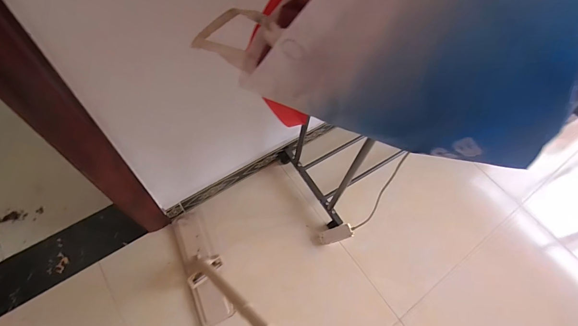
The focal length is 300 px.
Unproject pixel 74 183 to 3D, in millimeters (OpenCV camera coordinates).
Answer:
(-918, 87, 1300)

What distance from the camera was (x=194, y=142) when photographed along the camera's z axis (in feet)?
3.358

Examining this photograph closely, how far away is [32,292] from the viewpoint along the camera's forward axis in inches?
43.04

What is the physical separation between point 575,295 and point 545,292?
0.291 ft

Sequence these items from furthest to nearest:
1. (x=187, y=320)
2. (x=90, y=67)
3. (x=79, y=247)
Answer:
(x=79, y=247), (x=187, y=320), (x=90, y=67)

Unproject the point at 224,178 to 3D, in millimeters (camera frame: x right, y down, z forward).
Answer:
(-265, 65, 1259)

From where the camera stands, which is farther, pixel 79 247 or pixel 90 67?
pixel 79 247

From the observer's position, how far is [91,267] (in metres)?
1.148

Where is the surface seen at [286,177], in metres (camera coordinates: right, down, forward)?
(-0.012, 0.065, 1.342)

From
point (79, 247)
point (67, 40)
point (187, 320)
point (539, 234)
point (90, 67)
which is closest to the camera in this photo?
point (67, 40)

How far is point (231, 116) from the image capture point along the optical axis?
1055 mm

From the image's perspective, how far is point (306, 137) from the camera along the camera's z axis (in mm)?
1452

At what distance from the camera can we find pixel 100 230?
1.211m

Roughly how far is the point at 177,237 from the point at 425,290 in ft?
3.216

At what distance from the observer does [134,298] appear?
43.13 inches

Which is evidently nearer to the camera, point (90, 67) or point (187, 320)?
point (90, 67)

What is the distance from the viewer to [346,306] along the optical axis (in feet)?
3.702

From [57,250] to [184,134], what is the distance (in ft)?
2.377

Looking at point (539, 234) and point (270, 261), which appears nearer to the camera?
point (270, 261)

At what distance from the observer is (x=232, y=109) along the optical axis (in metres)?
1.038

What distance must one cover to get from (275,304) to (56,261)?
84.1 centimetres

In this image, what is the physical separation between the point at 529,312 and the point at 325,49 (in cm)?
144.6

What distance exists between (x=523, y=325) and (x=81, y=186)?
187.3 centimetres
